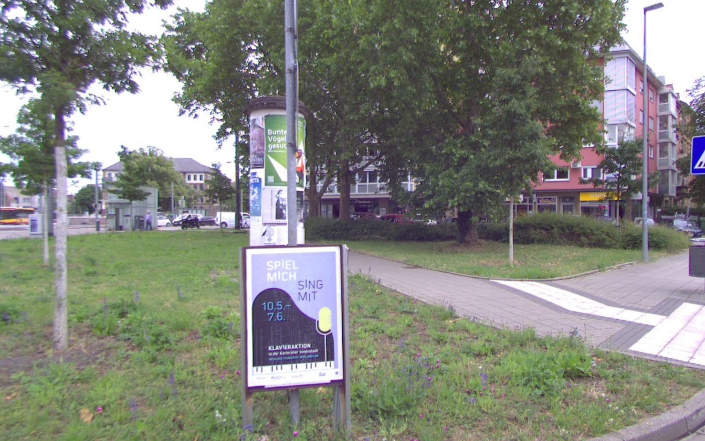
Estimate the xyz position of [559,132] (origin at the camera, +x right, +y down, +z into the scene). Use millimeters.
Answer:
(8352, -3418, 18699)

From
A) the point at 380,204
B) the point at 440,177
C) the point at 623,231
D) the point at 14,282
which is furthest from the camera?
the point at 380,204

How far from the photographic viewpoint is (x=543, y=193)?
140ft

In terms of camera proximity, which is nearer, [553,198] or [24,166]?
[24,166]

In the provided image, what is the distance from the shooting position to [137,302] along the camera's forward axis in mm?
7695

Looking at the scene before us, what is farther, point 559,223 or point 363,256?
point 559,223

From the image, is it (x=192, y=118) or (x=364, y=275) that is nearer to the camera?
(x=364, y=275)

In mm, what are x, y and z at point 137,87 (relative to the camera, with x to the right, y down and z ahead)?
(-2704, -1608, 6088)

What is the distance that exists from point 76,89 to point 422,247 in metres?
16.4

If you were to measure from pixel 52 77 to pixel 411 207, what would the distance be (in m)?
16.2

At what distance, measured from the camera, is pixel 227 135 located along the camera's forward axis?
89.5ft

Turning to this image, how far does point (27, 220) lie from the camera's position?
28.1 meters

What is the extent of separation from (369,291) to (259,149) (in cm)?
481

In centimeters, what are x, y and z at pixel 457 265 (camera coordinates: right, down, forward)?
(291, 119, 1292)

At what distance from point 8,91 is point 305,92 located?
3.66 meters

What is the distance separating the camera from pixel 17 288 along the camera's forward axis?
9923 millimetres

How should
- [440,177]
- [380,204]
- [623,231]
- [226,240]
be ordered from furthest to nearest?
[380,204], [226,240], [623,231], [440,177]

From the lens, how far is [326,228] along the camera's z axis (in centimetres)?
2751

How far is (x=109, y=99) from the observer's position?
5.14m

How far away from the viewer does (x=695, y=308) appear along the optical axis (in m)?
7.67

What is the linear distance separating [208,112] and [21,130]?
49.3 ft

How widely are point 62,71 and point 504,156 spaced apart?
35.7ft

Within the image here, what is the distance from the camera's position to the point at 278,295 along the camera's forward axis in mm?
8478
